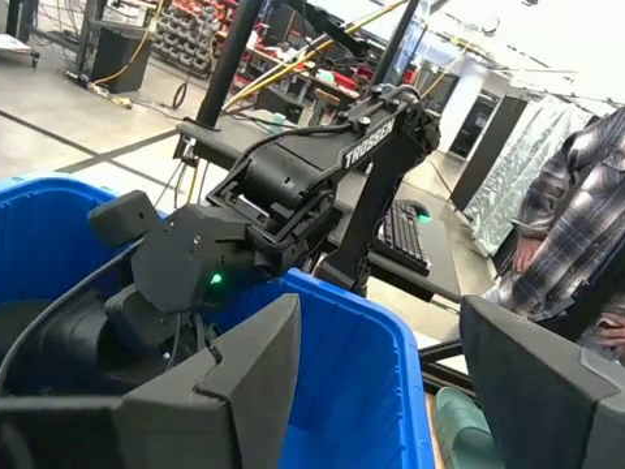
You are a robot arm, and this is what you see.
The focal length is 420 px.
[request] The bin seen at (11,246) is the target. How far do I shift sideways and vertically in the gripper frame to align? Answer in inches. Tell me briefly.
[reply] You'd move 12.9 in to the left and 3.5 in down.
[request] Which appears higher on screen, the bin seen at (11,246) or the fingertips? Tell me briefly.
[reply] In the frame, the bin seen at (11,246) appears higher than the fingertips.
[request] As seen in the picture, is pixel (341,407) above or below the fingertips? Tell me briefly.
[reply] In the picture, pixel (341,407) is below the fingertips.
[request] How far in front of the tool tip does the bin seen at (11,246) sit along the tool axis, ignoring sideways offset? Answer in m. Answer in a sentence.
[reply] The bin seen at (11,246) lies ahead of the gripper tips, along the gripper axis, by 0.273 m.
